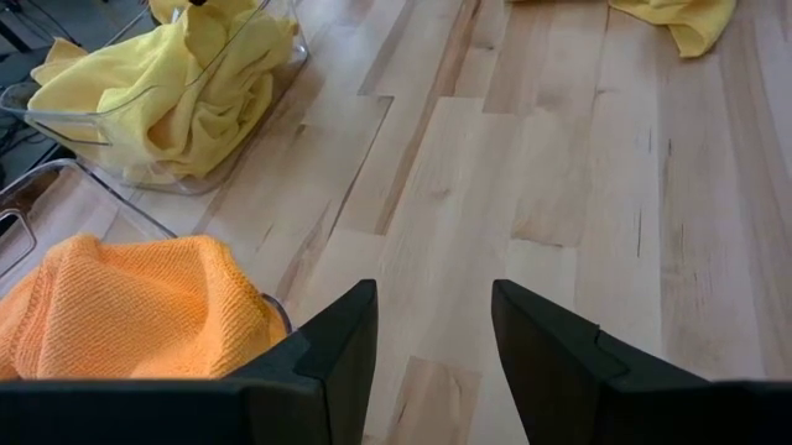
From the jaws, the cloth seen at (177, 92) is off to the left as seen in the photo.
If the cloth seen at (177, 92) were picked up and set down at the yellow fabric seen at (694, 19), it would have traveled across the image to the right.
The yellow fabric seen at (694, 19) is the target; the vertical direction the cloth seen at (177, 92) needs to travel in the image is up.
